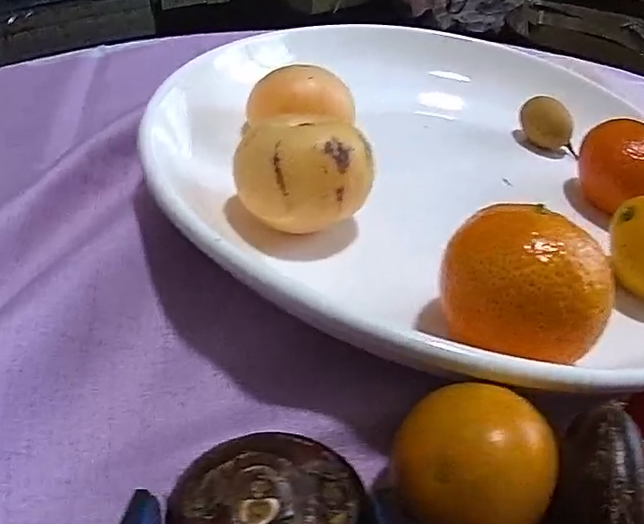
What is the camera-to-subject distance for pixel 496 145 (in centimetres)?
26.3

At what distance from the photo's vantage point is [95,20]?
1.143m

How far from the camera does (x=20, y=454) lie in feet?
0.393

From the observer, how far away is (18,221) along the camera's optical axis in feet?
0.640

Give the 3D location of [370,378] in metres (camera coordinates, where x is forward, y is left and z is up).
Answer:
(0.150, -0.014, -0.032)

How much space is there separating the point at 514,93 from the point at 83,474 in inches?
11.35

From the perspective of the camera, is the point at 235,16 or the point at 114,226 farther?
the point at 235,16

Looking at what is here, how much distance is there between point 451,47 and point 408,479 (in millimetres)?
271

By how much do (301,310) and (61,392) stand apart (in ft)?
0.233

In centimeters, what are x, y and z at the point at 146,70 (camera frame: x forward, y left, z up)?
(33.3, 11.0, 12.9)

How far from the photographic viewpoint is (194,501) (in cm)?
10.0

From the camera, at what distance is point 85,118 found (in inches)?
10.91

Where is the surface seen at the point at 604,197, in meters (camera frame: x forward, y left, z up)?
(0.213, -0.121, 0.032)

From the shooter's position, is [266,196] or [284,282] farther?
[266,196]

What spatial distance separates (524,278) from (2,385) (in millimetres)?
145

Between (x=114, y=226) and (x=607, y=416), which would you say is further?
(x=114, y=226)

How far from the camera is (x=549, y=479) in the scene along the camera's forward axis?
0.328ft

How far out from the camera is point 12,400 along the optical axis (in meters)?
0.132

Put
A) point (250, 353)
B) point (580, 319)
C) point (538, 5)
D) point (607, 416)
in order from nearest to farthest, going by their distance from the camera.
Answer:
1. point (607, 416)
2. point (580, 319)
3. point (250, 353)
4. point (538, 5)

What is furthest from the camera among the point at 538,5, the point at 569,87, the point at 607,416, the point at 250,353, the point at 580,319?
the point at 538,5

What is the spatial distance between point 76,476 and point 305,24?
4.448ft

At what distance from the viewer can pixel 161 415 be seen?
5.33 inches

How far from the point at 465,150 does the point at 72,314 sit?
18.7 centimetres
